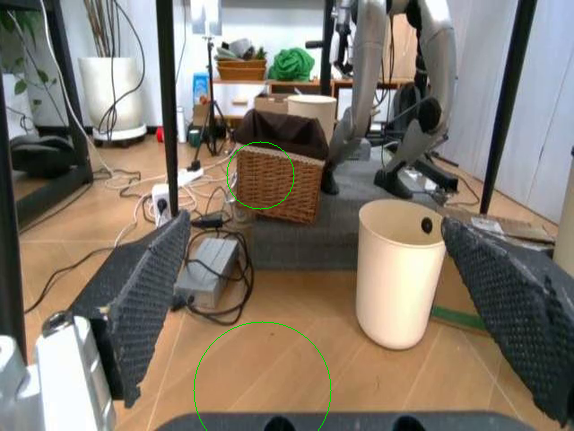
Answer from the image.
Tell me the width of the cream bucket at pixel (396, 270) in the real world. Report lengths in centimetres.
About 19.8 centimeters across.
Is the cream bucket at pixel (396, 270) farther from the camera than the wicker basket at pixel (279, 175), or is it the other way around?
The farther one is the wicker basket.
